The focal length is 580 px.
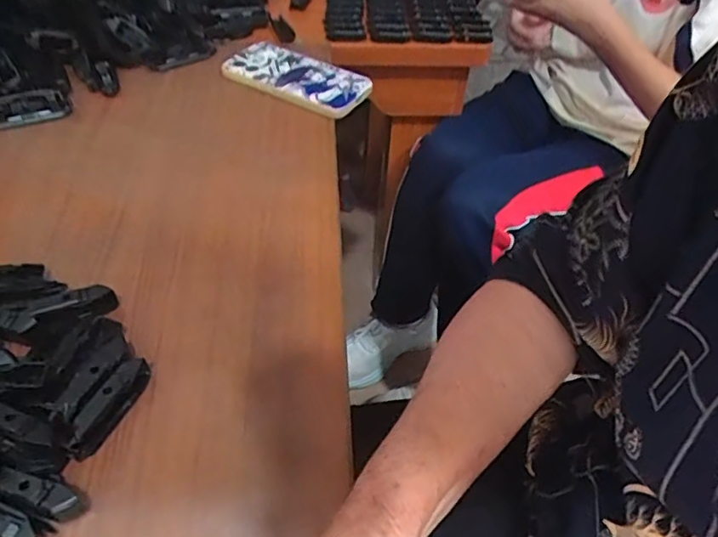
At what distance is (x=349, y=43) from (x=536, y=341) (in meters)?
0.517

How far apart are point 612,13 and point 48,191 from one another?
679 millimetres

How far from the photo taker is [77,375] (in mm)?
367

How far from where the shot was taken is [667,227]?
10.44 inches

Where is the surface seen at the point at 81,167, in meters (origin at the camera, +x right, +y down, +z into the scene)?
(-0.256, -0.093, 0.529)

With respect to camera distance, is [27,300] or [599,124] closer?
[27,300]

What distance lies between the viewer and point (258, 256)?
18.51 inches

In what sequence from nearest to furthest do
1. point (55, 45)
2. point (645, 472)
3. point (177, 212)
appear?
point (645, 472), point (177, 212), point (55, 45)

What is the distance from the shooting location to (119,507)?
0.327 m

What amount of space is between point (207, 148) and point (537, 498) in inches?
17.18

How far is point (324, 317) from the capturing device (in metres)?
0.424

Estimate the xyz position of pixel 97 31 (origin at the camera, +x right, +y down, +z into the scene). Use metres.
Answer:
(-0.279, -0.253, 0.614)

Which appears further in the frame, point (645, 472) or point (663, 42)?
point (663, 42)

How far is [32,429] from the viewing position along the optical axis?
32.1cm

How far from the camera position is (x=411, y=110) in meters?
0.827

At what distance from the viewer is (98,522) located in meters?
0.321

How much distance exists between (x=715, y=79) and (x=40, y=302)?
414 mm

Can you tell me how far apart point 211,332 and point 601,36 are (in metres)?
0.619

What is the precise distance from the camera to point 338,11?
2.574ft

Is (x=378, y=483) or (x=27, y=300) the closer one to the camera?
(x=378, y=483)

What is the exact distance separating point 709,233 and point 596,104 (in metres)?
0.715

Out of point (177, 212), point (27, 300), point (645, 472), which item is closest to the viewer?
point (645, 472)

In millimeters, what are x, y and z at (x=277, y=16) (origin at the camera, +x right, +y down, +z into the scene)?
(-108, -336, 767)
